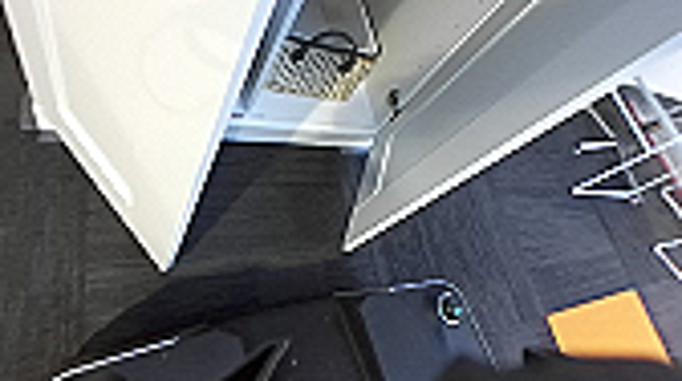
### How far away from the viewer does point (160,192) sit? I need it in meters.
0.47 m.

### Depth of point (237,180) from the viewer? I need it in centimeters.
88 cm.

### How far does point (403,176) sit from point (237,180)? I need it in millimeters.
403 mm.

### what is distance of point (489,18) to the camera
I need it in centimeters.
74 cm.

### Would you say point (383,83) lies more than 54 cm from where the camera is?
Yes.

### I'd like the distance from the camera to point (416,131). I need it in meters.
0.81 m.

